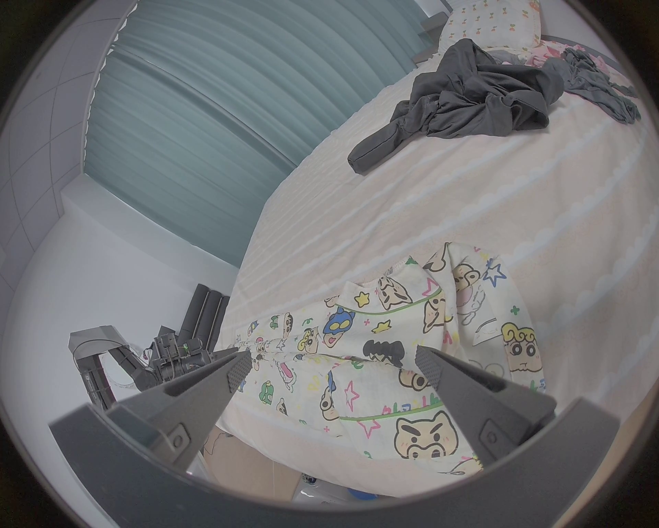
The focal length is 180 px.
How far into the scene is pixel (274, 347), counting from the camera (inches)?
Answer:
I'd say 11.4 in.
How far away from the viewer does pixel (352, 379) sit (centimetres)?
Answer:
Approximately 16.0 cm.
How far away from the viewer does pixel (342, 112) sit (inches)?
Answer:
43.2 in from the camera.
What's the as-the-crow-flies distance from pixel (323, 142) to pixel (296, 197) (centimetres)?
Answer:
Just about 58.4 cm.
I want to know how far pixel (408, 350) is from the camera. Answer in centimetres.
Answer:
About 13.3 cm from the camera.
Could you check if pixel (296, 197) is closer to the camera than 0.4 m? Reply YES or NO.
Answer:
NO
